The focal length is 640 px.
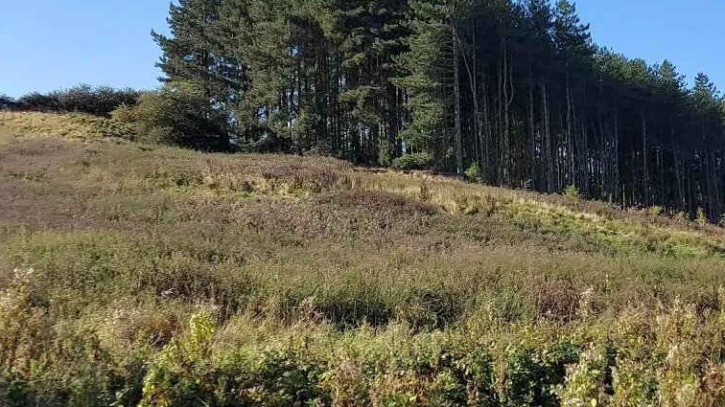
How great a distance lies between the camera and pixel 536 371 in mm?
6523

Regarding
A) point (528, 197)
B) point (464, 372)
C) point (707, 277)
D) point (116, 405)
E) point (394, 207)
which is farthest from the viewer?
point (528, 197)

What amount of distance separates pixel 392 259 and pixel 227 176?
498 inches

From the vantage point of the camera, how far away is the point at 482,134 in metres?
48.1

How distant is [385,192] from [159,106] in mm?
22660

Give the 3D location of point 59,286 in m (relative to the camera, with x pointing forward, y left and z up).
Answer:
(8.55, 3.92, -1.06)

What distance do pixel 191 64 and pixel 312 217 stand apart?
37.4 meters

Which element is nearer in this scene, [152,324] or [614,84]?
[152,324]

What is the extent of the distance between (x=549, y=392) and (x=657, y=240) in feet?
61.0

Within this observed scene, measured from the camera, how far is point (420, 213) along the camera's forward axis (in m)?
21.7

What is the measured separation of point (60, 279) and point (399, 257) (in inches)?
273

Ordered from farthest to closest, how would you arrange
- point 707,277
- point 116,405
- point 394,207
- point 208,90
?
1. point 208,90
2. point 394,207
3. point 707,277
4. point 116,405

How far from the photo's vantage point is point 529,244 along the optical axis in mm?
18432

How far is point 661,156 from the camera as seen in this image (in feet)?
228

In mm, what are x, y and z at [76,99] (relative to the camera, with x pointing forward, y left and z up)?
(52477, 23355, 8604)

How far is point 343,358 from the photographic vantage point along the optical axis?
214 inches

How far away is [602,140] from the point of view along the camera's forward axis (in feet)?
198

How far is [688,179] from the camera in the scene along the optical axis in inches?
2698

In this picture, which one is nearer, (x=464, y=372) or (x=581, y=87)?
(x=464, y=372)

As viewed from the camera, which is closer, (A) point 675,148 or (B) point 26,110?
(B) point 26,110

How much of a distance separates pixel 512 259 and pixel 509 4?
39134mm

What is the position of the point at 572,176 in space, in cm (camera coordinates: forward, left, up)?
(5595, -1838, 241)

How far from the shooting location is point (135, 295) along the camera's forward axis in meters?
8.80
